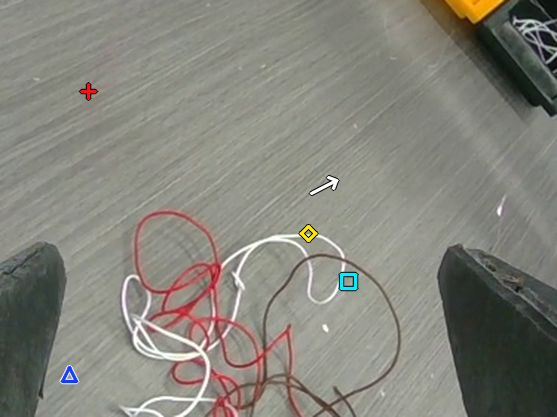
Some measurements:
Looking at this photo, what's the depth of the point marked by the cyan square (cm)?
Around 47.5 cm.
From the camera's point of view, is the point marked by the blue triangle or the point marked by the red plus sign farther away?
the point marked by the red plus sign
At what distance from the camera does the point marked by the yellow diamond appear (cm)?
Estimated at 47.1 cm.
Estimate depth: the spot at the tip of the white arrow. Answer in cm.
The spot at the tip of the white arrow sits about 50.1 cm away.
